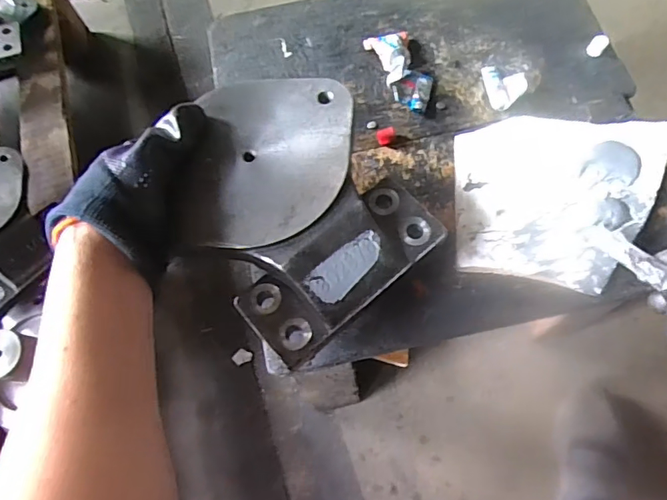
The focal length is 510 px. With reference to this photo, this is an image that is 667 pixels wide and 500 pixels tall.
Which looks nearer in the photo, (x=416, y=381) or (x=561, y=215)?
(x=561, y=215)

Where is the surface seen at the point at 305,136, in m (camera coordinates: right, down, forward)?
(-0.019, -0.078, 0.350)

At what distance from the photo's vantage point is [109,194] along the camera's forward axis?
29.5cm

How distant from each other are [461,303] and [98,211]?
0.258m

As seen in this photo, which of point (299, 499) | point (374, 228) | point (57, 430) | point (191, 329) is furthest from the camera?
point (191, 329)

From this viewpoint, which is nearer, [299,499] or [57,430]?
[57,430]

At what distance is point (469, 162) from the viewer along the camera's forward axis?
16.31 inches

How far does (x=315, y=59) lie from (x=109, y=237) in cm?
27.1

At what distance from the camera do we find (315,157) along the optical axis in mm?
344

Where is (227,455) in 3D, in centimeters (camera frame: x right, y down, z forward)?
(-13.7, 26.4, 65.6)

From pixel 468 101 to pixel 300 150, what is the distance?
0.597 feet

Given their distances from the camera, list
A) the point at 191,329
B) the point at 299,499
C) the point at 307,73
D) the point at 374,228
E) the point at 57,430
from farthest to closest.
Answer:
the point at 191,329 → the point at 299,499 → the point at 307,73 → the point at 374,228 → the point at 57,430

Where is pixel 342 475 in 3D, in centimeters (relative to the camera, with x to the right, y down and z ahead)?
(1.1, 27.7, 62.7)

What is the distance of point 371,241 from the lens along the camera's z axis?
13.22 inches

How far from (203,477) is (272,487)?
0.089m

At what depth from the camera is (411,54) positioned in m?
0.455

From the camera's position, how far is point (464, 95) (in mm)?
447

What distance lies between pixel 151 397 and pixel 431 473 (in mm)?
467

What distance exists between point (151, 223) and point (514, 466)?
0.556m

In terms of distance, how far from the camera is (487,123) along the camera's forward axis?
0.433 m

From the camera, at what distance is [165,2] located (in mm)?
857

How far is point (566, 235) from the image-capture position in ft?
1.258

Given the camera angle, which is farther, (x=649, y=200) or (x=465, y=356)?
(x=465, y=356)
